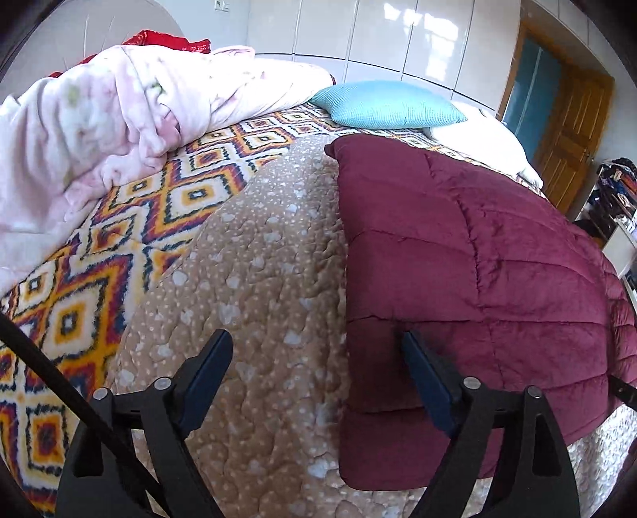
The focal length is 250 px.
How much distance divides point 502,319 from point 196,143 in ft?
1.87

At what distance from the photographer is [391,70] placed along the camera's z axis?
134.7 centimetres

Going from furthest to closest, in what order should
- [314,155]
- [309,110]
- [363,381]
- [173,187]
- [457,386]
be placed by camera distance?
[309,110], [314,155], [173,187], [363,381], [457,386]

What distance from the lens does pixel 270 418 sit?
0.418ft

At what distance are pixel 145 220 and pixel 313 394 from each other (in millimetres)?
267

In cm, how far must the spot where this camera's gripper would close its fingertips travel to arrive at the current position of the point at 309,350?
4.1

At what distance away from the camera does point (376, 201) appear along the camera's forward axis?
16.9cm

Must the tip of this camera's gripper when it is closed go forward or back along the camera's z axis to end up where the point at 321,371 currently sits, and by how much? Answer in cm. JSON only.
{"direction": "forward", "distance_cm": 2.4}

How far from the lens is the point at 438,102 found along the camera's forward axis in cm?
54.6

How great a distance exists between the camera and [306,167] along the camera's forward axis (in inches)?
14.37

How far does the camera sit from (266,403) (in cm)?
13.3

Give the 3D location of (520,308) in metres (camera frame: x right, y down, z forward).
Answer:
(0.147, 0.030, 0.128)

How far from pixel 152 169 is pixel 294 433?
42.3cm

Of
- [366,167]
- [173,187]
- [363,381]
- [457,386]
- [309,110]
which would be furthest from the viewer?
[309,110]

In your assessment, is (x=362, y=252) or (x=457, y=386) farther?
(x=362, y=252)

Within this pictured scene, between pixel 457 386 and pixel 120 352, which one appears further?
pixel 120 352

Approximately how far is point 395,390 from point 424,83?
2.07 metres

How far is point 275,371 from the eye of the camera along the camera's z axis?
0.488 feet

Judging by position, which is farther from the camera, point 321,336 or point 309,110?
point 309,110

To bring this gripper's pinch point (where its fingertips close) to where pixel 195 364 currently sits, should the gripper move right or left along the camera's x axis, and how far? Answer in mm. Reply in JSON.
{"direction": "left", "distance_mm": 47}

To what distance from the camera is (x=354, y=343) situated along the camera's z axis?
4.61 inches

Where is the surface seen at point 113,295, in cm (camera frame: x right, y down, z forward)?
(-18.7, 2.7, 16.8)

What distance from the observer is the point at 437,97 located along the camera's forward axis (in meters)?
0.56

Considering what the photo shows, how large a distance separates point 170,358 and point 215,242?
11.9 cm

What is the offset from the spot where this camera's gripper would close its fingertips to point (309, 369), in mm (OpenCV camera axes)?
(-4, 35, 23)

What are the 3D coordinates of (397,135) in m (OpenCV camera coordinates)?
(0.244, -0.394, 0.637)
